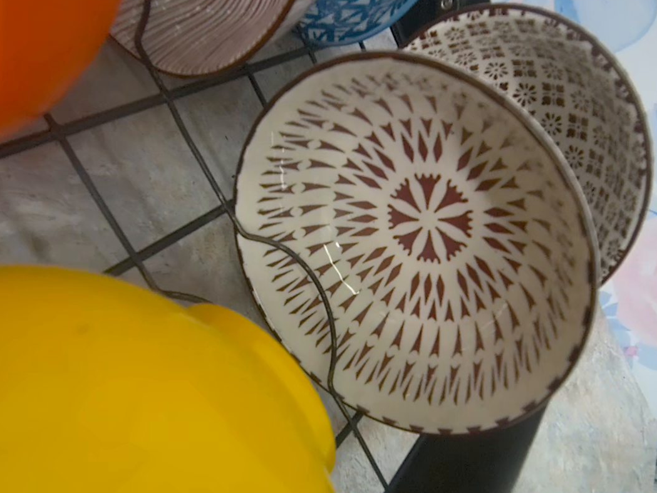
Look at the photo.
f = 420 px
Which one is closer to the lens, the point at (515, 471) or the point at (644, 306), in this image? the point at (515, 471)
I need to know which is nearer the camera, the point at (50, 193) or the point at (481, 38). the point at (50, 193)
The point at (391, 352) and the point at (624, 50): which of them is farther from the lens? the point at (624, 50)
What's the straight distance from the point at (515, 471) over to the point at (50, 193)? 0.18 m
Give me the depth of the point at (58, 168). 0.14 m
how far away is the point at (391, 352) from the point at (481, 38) 0.11 m
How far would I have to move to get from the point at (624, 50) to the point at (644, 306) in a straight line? 0.22 m
